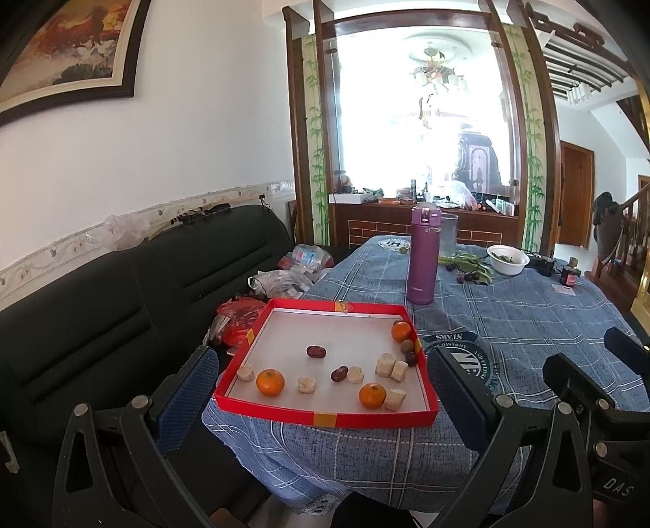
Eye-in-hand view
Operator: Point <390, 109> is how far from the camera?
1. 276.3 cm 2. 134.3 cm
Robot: 2. 134.3 cm
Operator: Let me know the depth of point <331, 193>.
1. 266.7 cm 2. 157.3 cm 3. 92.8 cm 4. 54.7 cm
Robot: 2. 157.3 cm
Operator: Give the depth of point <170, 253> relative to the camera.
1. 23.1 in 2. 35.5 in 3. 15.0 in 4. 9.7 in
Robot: 2. 35.5 in
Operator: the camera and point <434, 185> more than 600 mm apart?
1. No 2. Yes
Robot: 2. Yes
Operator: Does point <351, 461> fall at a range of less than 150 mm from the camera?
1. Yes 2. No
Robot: 2. No
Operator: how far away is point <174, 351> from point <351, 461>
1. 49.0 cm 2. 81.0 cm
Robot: 2. 81.0 cm
